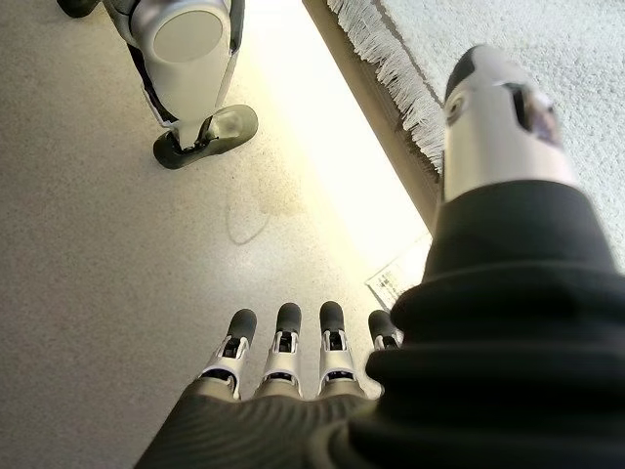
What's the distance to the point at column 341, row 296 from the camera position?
61.1 centimeters

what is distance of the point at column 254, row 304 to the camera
59.8 centimeters

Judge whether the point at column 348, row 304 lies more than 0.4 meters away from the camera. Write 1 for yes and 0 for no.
1

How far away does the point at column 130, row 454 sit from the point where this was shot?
61.0 centimeters

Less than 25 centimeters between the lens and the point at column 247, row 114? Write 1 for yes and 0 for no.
0

